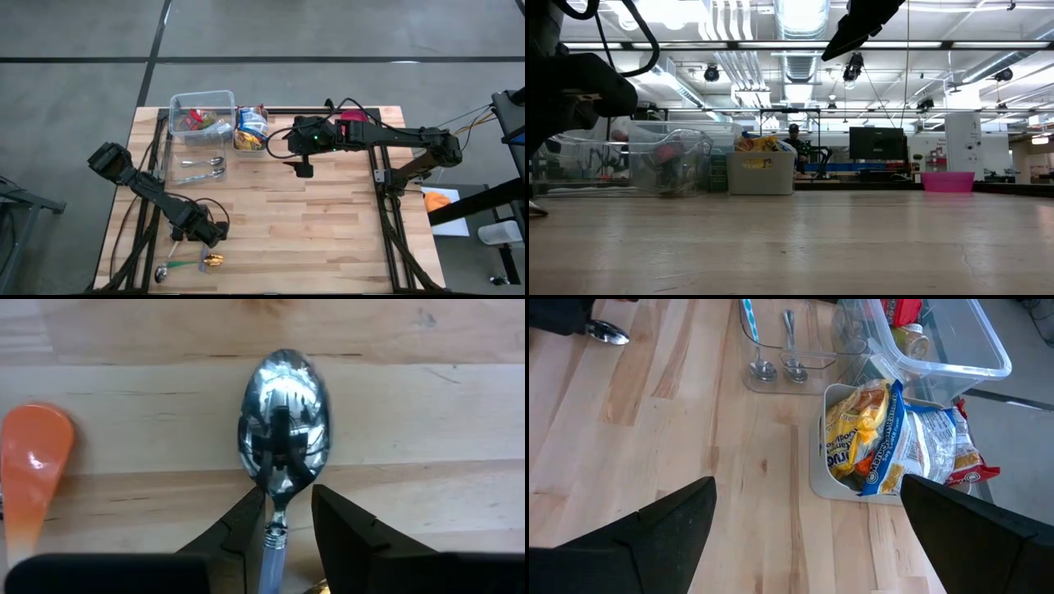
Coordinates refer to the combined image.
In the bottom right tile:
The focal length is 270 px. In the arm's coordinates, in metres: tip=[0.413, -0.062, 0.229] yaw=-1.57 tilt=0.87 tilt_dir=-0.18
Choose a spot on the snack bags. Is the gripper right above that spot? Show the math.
Snack bags: at (889, 442)
Where the gripper would land: (757, 553)
Error right in the image ≈ 0.129 m
Error up in the image ≈ 0.104 m
Image right, in the arm's axes = (cos(yaw), sin(yaw)) = (cos(-1.57), sin(-1.57)) = (0.001, -1.000)
Image up, in the arm's axes = (-sin(yaw), cos(yaw)) = (1.000, 0.001)
Move = error right × image right + error up × image up = 0.129 × (0.001, -1.000) + 0.104 × (1.000, 0.001) = (0.104, -0.129) m
New position = tip + move = (0.413, -0.062) + (0.104, -0.129) = (0.517, -0.191) m
Length of the move = √(0.104² + (-0.129)²) = 0.166 m
Lined up (within 0.02 m)? 0.166 ≥ 0.02, so no
